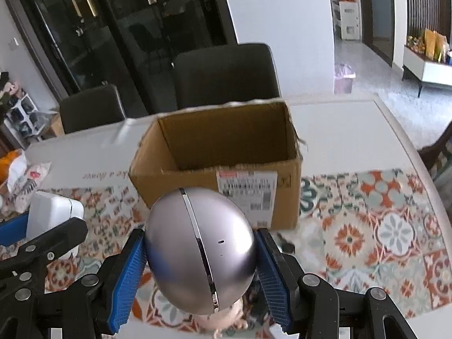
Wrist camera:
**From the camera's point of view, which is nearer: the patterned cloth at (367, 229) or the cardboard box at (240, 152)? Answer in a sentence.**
The patterned cloth is closer.

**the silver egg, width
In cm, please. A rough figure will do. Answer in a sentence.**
I'd say 5 centimetres.

